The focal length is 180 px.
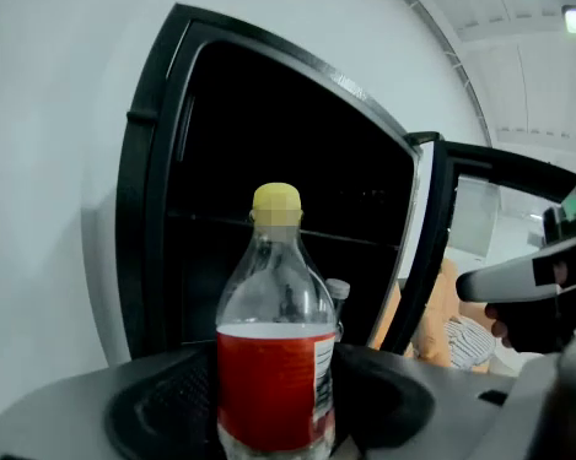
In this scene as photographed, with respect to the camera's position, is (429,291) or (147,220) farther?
(429,291)

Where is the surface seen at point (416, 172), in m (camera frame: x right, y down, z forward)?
(0.209, -0.098, 0.272)

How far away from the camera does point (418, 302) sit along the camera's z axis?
0.787 feet

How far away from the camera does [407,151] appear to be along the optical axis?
0.253m

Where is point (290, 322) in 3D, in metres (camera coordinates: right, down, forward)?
(0.001, 0.038, 0.070)

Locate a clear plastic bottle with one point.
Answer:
(274,368)

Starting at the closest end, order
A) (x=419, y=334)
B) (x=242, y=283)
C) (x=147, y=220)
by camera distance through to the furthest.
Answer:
1. (x=242, y=283)
2. (x=147, y=220)
3. (x=419, y=334)

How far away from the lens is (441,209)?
0.232 m

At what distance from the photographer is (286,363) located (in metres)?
0.059

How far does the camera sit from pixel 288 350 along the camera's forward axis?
0.061 meters

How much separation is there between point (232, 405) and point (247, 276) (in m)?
0.061

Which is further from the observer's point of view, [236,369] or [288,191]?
[288,191]

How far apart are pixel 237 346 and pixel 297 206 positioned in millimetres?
75

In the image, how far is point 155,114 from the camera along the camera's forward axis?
100 millimetres

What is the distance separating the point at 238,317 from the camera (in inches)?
2.84

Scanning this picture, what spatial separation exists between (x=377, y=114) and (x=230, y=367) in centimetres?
28.2

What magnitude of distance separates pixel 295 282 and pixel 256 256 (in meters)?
0.023

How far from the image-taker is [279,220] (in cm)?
9.7
